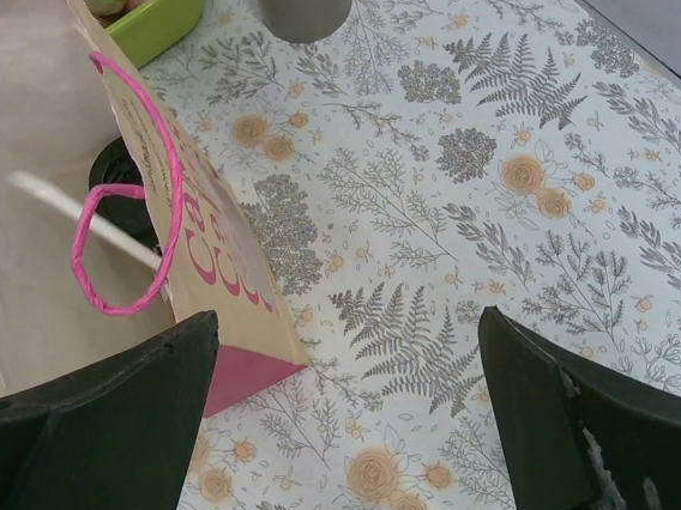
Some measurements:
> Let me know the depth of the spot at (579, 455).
about 83 millimeters
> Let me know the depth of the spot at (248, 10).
about 560 millimeters
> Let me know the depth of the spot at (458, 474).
about 393 millimeters
